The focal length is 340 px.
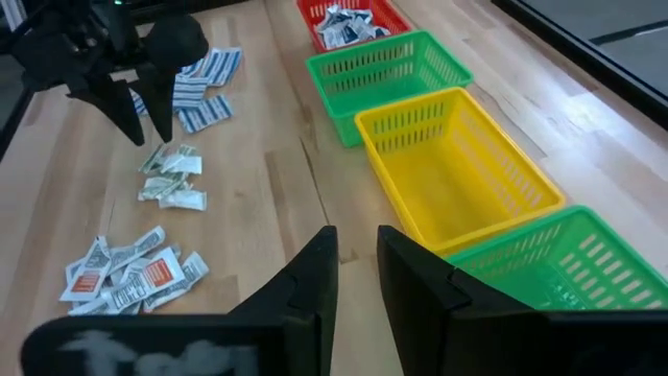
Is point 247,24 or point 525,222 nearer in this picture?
point 525,222

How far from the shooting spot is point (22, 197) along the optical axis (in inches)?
14.67

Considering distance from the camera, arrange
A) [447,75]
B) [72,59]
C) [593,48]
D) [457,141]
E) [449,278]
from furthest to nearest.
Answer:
[593,48], [447,75], [457,141], [72,59], [449,278]

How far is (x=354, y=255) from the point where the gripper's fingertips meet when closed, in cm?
18.9

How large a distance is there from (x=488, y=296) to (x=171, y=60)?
1.091ft

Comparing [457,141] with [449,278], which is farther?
[457,141]

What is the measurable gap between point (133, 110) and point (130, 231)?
0.136 metres

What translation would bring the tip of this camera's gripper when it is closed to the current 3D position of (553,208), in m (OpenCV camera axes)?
(0.145, -0.003, 0.128)

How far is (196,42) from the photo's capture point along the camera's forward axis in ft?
1.023

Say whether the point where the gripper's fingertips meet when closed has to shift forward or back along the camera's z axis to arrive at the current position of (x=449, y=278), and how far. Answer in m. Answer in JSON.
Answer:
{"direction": "back", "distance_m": 0.039}

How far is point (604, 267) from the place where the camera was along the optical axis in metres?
0.231

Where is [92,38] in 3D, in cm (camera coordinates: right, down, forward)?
(-19.8, -12.2, 27.7)

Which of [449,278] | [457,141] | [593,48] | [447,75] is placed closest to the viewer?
[449,278]

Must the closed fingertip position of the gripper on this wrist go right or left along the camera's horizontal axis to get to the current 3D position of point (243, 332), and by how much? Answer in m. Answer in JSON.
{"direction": "left", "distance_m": 0.020}

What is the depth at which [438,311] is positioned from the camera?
0.203 ft

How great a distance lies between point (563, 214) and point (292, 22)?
1.625 ft

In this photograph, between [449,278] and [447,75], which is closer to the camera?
[449,278]

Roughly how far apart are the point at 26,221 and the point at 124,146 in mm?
123

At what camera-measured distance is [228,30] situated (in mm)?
568

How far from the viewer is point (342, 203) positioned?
329 millimetres

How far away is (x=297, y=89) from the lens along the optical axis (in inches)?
17.62

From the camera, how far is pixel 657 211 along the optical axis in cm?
29.1

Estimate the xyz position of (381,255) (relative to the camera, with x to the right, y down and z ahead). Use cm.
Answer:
(1.4, 2.0, 9.8)

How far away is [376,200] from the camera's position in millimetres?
327

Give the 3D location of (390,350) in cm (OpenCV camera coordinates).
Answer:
(4.2, 11.9, 24.5)

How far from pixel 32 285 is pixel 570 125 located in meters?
0.552

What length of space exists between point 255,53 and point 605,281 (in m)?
0.494
